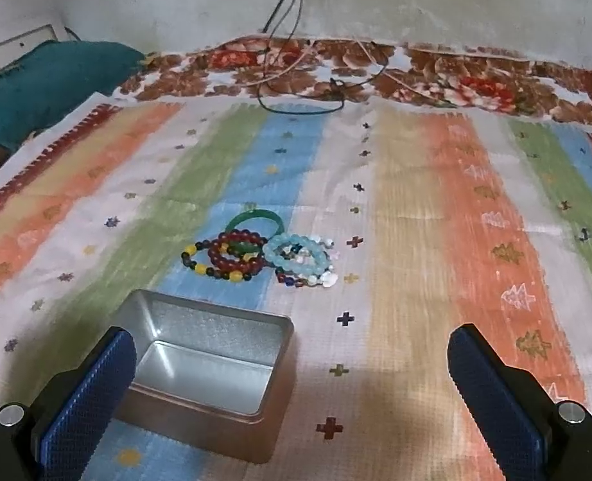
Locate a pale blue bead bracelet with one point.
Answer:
(300, 253)

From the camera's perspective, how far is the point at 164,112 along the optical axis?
829mm

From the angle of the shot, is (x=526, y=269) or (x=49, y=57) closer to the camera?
(x=526, y=269)

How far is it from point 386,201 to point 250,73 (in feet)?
2.120

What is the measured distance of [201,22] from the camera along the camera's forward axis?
1.050 m

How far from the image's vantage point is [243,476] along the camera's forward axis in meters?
0.243

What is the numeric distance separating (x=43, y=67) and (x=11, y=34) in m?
0.301

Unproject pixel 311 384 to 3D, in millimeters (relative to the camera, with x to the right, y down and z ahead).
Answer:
(12, 119, 312)

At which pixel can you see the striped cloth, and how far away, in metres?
(492, 255), 0.424 metres

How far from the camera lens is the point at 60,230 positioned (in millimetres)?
493

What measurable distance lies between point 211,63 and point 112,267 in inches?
31.53

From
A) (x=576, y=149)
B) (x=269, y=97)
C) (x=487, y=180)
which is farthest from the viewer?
(x=269, y=97)

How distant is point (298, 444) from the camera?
0.267m

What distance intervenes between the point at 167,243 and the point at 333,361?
0.258 meters

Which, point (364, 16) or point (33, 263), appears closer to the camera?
point (33, 263)

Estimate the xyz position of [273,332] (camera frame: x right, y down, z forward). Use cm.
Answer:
(-1.8, 7.1, 30.0)

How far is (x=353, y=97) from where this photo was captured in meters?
0.841

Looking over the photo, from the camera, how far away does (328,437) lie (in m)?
0.270

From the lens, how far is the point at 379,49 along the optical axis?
949 mm
